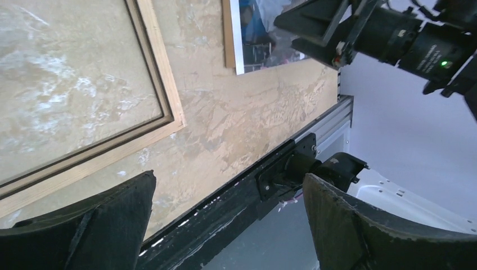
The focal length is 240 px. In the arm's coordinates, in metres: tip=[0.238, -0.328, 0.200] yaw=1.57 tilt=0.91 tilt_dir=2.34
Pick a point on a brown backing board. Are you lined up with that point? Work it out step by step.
Brown backing board: pixel (37, 184)
Spot straight below the gripper: (125, 127)
Error right in the image ≈ -0.087 m
Error up in the image ≈ -0.038 m
Image right, in the arm's axes = (cos(yaw), sin(yaw)) = (cos(1.57), sin(1.57)) = (0.001, 1.000)
Image up, in the arm's axes = (-sin(yaw), cos(yaw)) = (-1.000, 0.001)
Move = error right · image right + error up · image up = -0.087 · (0.001, 1.000) + (-0.038) · (-1.000, 0.001) = (0.038, -0.087) m
Goal = tip + move = (0.238, -0.328) + (0.038, -0.087) = (0.276, -0.415) m
Length of the move = √(0.038² + (-0.087)²) = 0.095 m
Lined up (within 0.02 m)? 0.095 ≥ 0.02, so no
